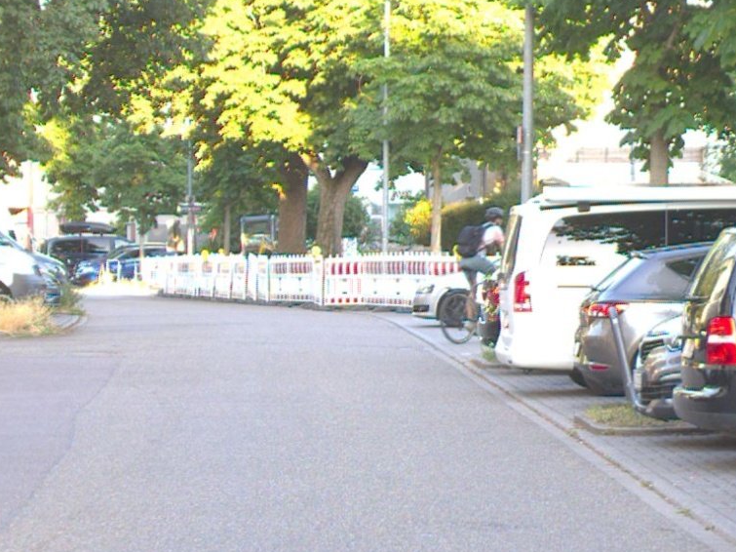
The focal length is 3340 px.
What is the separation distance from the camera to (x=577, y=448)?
82.2ft

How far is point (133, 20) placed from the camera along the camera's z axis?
181 feet

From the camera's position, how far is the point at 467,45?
229ft

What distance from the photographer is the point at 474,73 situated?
69.5 m
